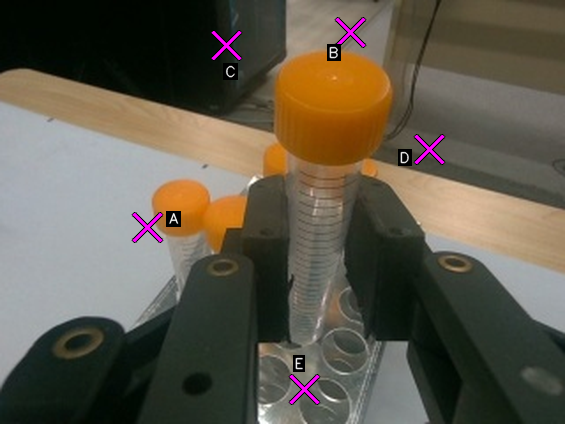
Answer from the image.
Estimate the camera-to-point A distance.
I'd say 30.6 centimetres.
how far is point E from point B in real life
Estimated: 267.6 centimetres.
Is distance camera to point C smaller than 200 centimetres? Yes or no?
Yes
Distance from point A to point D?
Somewhere around 147.0 centimetres.
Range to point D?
The depth is 156.3 centimetres.
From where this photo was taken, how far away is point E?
It's roughly 14.4 centimetres from the lens.
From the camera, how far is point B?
That's 247.9 centimetres.
